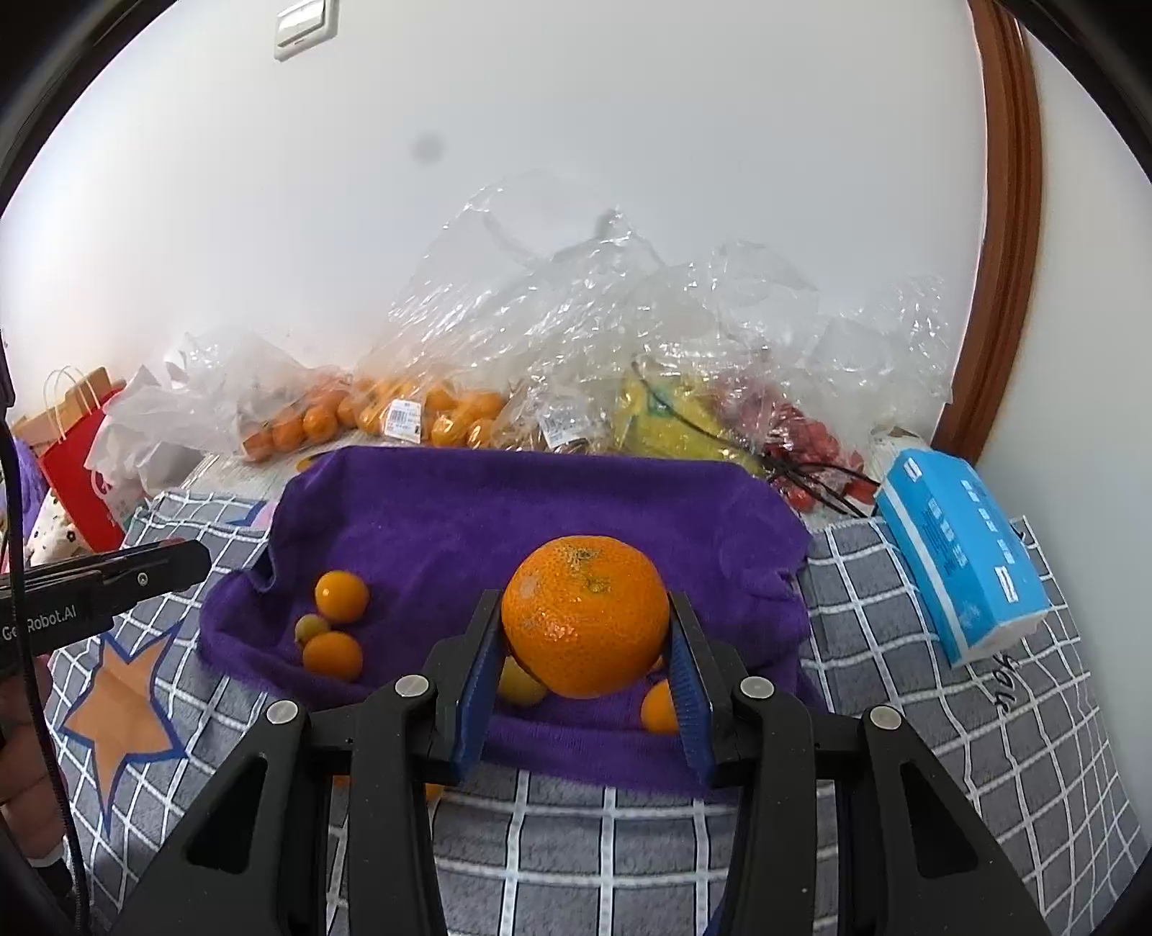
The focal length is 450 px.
1. Does the round orange at (585, 603) fall short of being as far from the camera as the yellow fruit at (518, 687)?
yes
2. Suppose a lens blur is added that grows stronger with distance from the camera. Which of the yellow fruit at (518, 687) or the round orange at (585, 603) would be more blurred?
the yellow fruit
